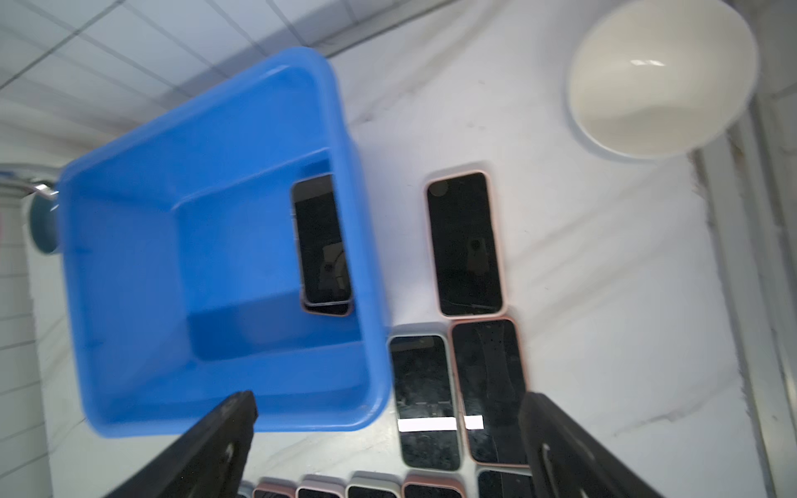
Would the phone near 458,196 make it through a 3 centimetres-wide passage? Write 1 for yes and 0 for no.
0
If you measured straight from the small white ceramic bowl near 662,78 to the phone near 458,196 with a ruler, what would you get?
21.3 centimetres.
